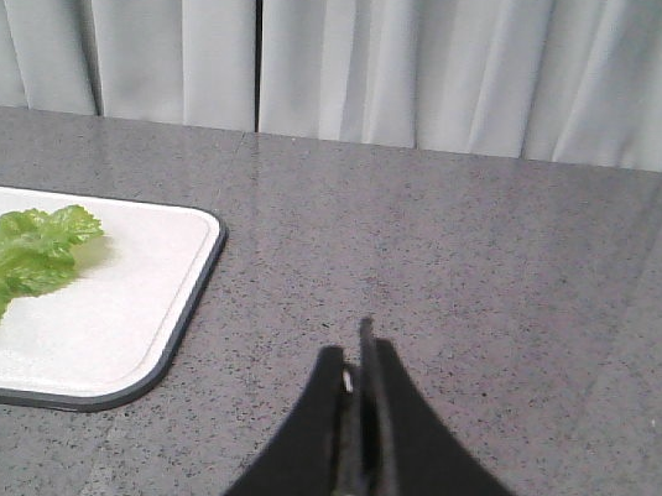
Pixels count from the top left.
depth of the board at pixel 114,313 (mm):
452
farthest of the spot at pixel 29,105 and the lettuce at pixel 15,257:
spot at pixel 29,105
distance from camera to the spot at pixel 243,14 (mm):
673
the spot at pixel 134,340–the lettuce at pixel 15,257 distance (mm):
125
the spot at pixel 1,301 range from camera (mm):
450
